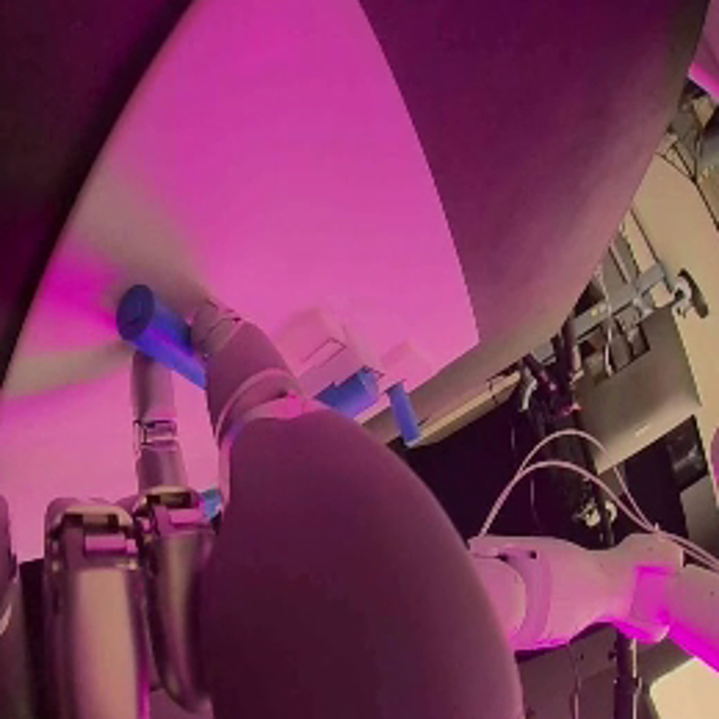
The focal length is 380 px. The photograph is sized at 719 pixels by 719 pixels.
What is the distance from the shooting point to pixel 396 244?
0.161 metres

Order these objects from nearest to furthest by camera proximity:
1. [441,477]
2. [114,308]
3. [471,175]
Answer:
[114,308]
[471,175]
[441,477]

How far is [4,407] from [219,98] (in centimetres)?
11.0

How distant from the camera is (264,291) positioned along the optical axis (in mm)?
135

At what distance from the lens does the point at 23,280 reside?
0.230 ft

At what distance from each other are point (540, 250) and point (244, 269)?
0.240 meters

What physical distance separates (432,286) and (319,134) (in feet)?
0.426

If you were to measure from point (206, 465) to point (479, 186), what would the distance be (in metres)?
0.227

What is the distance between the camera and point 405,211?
0.145m

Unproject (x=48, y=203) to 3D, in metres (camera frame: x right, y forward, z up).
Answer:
(-0.066, 0.063, 0.033)

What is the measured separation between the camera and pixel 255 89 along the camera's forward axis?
0.076 metres

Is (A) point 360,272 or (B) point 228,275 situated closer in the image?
(B) point 228,275

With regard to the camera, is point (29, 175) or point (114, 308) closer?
point (29, 175)

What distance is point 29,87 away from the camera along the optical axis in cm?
4.5

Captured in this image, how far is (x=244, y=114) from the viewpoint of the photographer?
0.259 ft

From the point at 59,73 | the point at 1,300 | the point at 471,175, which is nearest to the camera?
the point at 59,73

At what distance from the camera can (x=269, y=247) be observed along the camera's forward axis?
119 mm

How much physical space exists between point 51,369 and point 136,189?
0.063 m

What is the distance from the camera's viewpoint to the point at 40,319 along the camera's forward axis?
78mm

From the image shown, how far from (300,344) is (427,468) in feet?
9.299

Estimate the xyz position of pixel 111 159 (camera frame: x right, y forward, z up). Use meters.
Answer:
(-0.049, 0.065, 0.038)

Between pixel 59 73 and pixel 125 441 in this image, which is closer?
pixel 59 73

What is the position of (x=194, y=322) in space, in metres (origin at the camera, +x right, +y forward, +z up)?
(-0.052, 0.114, 0.011)
